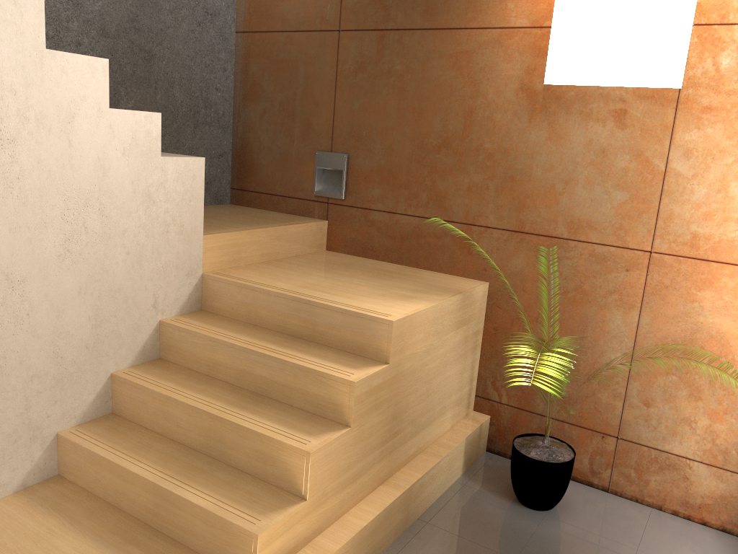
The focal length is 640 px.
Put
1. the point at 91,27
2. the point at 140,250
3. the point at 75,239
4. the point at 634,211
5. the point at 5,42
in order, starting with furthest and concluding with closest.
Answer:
the point at 91,27
the point at 634,211
the point at 140,250
the point at 75,239
the point at 5,42

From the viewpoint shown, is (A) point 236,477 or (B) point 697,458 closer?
(A) point 236,477

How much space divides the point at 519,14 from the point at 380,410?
1975 mm

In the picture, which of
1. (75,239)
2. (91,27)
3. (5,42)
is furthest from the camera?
(91,27)

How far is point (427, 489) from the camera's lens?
2850 mm

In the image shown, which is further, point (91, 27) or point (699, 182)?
point (91, 27)

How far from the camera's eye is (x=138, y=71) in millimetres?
3456

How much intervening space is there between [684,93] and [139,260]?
243 cm

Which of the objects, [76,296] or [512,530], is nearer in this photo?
[76,296]

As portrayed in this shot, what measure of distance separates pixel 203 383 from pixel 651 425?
81.2 inches

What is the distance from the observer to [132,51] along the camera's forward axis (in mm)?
3403

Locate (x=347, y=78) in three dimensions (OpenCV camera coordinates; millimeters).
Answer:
(-124, -1119, 3616)

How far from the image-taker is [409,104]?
3432 mm

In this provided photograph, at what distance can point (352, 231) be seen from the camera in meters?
3.75

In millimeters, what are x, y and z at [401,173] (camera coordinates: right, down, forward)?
(180, -569, 3516)

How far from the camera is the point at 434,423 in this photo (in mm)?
3054

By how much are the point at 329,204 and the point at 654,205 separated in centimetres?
179

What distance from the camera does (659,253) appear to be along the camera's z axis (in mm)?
2878

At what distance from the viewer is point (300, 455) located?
219cm

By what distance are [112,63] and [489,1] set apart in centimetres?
195

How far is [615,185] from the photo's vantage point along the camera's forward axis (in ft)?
9.63

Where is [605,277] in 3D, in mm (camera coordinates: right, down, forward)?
(1118, 2, 3019)

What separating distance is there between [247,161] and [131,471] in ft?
7.56
